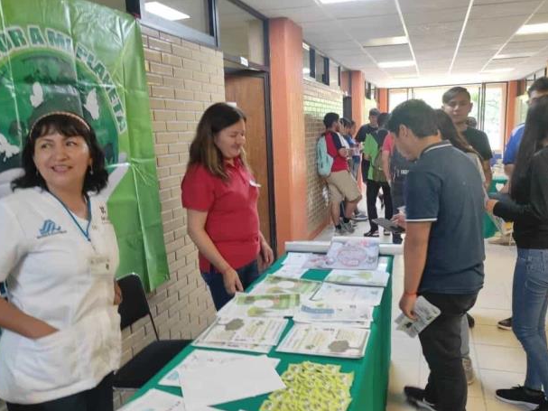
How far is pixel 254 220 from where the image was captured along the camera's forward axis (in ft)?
7.25

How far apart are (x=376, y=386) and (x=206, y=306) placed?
1.75m

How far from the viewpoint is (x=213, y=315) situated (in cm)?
345

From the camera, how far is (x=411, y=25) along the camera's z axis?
17.2ft

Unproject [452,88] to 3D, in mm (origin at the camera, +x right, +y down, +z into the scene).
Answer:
(1130, -736, 2860)

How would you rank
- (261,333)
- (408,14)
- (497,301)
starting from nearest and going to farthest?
(261,333), (497,301), (408,14)

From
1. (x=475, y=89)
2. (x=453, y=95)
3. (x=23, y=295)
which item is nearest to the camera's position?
(x=23, y=295)

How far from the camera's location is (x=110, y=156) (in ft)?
7.34

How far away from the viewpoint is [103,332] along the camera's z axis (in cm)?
139

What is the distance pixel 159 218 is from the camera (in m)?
2.66

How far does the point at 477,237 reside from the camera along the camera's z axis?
171 centimetres

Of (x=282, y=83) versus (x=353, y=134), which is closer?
(x=282, y=83)

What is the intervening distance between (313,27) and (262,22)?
0.77m

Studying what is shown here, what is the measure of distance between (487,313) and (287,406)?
9.71ft

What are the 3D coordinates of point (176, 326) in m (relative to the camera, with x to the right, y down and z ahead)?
(-0.63, 0.78, 2.95)

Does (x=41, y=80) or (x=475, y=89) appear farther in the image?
(x=475, y=89)

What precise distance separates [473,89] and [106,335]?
15.0 m

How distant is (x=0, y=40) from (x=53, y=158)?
624 mm

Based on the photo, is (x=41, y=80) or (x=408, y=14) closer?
(x=41, y=80)

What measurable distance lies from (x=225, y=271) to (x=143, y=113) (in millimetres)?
1052

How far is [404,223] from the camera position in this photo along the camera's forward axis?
2.25 metres

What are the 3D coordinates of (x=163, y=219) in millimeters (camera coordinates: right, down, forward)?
(-676, 84, 2821)

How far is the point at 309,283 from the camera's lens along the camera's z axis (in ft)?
6.59
